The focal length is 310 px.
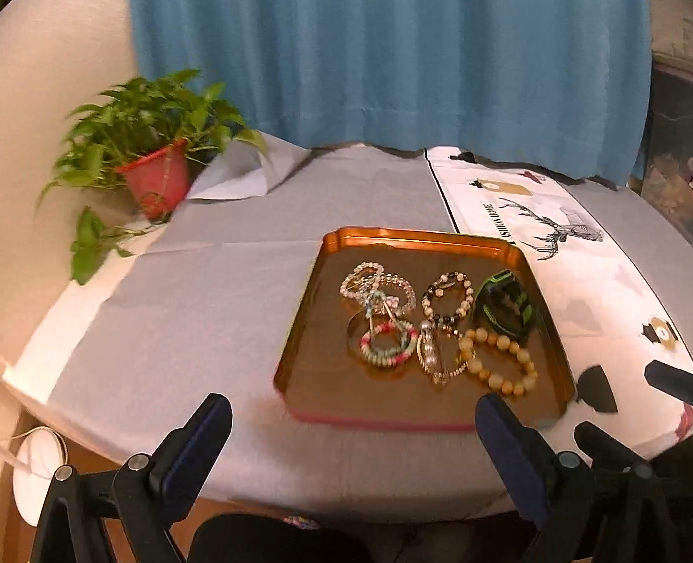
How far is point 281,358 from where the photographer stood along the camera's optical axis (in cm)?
24.6

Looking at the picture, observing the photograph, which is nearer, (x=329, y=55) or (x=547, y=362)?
(x=547, y=362)

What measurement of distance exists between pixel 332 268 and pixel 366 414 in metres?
0.187

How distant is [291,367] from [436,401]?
126mm

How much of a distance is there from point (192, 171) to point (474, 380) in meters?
0.611

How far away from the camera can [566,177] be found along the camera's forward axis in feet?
2.020

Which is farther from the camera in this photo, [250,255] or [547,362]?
[250,255]

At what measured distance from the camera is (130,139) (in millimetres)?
411

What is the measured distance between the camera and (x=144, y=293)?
1.185 ft

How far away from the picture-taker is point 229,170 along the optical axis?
0.559m

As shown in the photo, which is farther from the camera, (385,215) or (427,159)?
(427,159)

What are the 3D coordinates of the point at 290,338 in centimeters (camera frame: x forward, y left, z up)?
(26.7, 5.0, -5.1)

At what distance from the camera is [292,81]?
561 mm

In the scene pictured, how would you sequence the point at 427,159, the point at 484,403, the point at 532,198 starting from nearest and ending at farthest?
the point at 484,403, the point at 532,198, the point at 427,159

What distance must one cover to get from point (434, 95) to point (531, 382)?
62.4 cm

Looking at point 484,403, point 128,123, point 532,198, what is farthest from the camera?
point 532,198

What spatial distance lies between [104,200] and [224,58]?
406 mm

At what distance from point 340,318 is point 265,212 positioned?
27.9cm

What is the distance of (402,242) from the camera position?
0.389 metres

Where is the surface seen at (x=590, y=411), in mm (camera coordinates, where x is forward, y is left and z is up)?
(188, -215, -109)

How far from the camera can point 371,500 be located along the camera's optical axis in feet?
0.563

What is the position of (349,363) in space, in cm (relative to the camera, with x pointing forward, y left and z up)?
(25.9, -0.3, -7.1)

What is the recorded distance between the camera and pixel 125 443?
0.201 m
